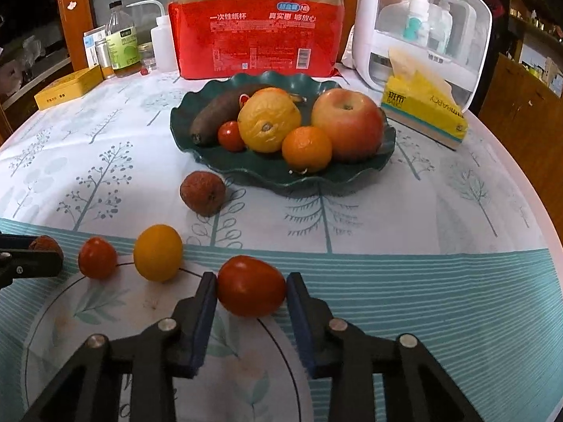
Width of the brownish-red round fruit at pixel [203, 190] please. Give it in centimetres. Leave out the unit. 3.3
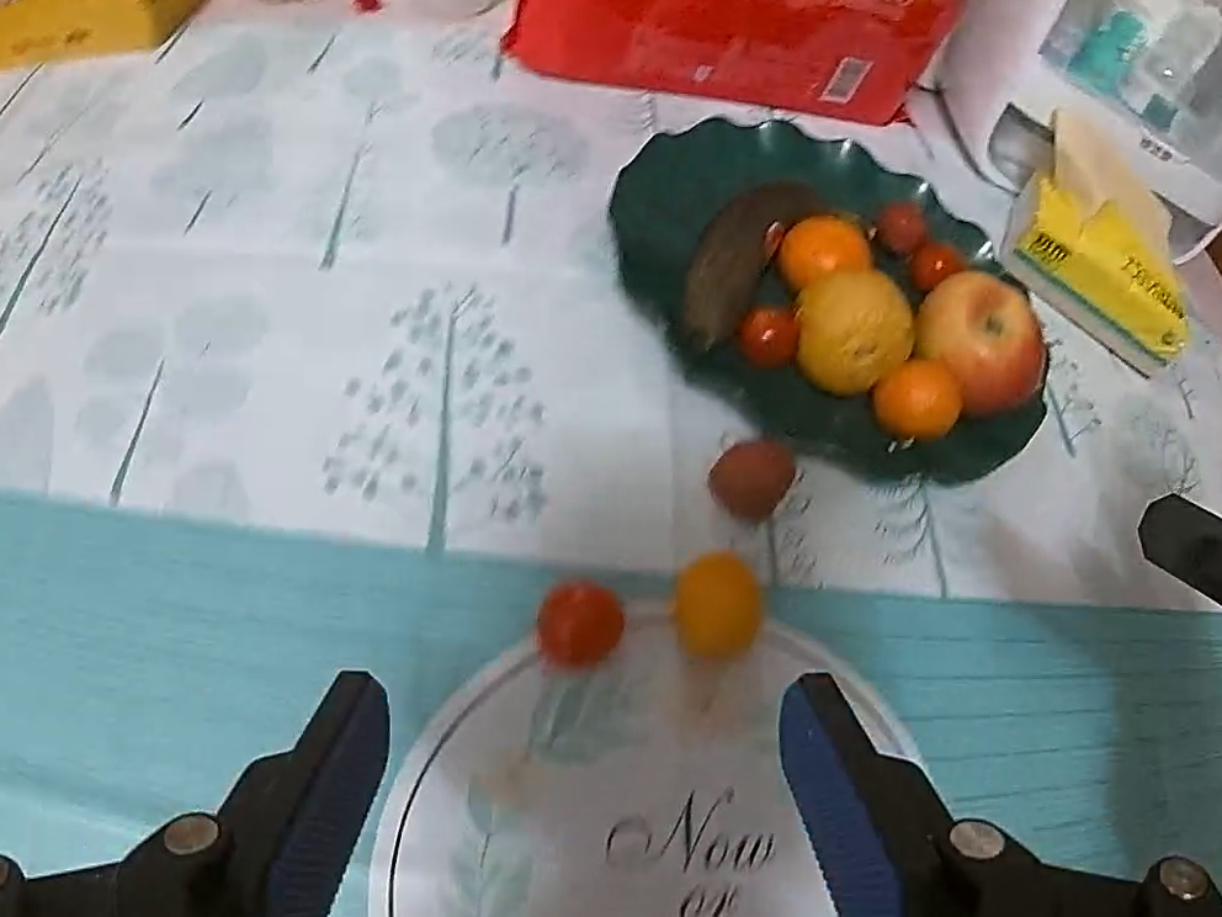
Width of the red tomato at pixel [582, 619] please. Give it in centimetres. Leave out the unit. 2.8
